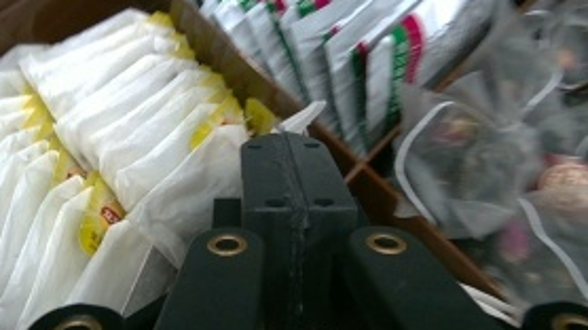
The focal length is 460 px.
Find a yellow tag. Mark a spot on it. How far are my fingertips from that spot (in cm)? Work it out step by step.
Where the fingertips would meet: pixel (289, 210), depth ≈ 11.2 cm
Yellow tag: pixel (106, 212), depth ≈ 16.6 cm
Ahead = object depth - fingertip depth = 16.6 - 11.2 = 5.4 cm
Right of the fingertips ≈ -6.1 cm
Down from the fingertips ≈ 0.4 cm
Total distance = √(ahead² + right² + down²) = √(5.4² + (-6.1)² + 0.4²) = 8.2 cm
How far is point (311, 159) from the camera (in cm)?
11.7
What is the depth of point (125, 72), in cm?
17.6
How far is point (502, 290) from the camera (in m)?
0.139
